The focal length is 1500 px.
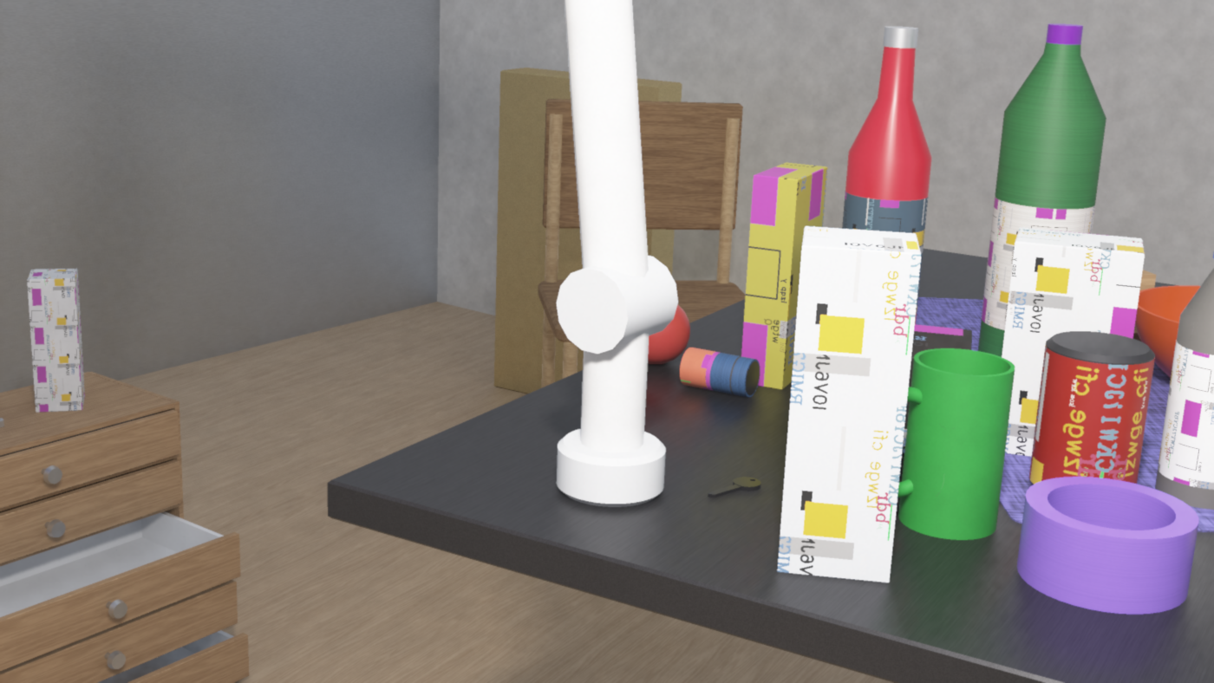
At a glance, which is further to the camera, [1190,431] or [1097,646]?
[1190,431]

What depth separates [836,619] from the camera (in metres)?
0.868

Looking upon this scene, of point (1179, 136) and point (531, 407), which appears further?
point (1179, 136)

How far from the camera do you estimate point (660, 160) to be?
320.9cm

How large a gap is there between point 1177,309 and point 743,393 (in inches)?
17.87

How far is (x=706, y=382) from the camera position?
1.275 metres

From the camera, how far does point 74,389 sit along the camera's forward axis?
92.85 inches

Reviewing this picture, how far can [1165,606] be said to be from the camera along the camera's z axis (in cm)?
89.6

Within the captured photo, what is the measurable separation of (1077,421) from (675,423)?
1.030ft

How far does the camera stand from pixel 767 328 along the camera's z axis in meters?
1.288

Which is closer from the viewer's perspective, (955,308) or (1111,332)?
(1111,332)

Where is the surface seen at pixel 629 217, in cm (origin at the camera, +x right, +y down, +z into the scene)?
(1.5, -8.1, 98.7)

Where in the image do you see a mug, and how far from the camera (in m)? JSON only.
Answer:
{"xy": [956, 443], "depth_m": 0.973}

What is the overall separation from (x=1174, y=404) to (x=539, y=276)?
287.5 cm

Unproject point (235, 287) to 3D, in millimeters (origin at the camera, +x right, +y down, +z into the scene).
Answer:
(-1041, -152, 4206)

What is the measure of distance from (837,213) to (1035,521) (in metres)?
3.079

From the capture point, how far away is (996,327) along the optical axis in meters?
1.368

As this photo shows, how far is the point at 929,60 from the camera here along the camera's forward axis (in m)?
3.706
